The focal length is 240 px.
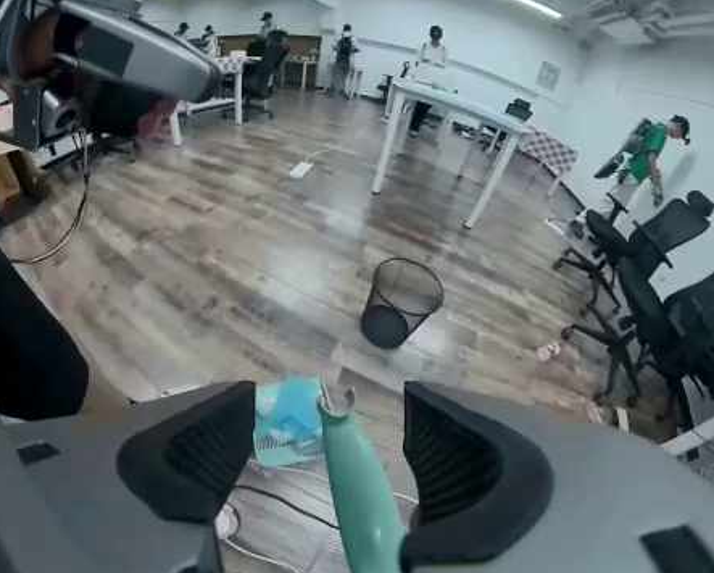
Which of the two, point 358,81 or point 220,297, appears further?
point 358,81

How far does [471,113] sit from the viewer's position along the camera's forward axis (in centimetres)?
113.0

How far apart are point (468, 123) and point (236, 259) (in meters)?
5.486

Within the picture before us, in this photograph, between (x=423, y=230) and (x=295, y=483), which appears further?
(x=423, y=230)

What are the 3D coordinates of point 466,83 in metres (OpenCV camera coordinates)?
(2.489, -4.236, 4.036)

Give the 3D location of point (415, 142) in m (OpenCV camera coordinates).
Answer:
(0.797, -1.845, 2.847)

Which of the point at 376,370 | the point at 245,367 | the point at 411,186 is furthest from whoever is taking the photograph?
the point at 411,186

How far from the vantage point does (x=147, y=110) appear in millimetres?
98

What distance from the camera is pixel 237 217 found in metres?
1.174

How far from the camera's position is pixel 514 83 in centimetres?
369.7

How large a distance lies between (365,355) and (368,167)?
1674 mm

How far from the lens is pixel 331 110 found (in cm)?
326.6

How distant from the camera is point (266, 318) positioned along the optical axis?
33.75 inches

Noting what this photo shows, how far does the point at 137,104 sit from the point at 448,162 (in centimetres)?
310.9

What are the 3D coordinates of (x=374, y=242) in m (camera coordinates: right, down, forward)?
(0.097, -0.232, 1.289)

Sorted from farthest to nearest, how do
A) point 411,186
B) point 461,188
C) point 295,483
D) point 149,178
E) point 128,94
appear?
point 461,188, point 411,186, point 149,178, point 295,483, point 128,94

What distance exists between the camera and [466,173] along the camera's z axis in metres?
2.488

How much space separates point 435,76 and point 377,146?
1173mm

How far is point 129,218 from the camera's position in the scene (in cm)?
97.3

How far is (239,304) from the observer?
0.865 metres

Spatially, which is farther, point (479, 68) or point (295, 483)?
point (479, 68)

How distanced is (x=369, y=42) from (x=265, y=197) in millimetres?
5601

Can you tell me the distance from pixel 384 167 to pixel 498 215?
112.8 centimetres
